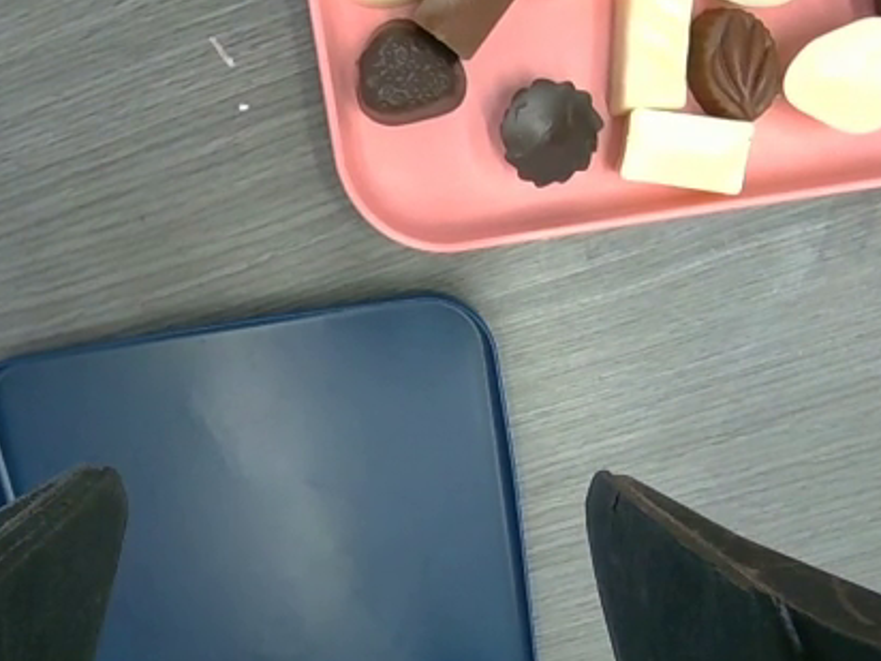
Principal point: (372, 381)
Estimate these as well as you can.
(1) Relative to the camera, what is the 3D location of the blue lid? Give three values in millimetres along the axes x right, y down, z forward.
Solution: (-20, 90, 316)
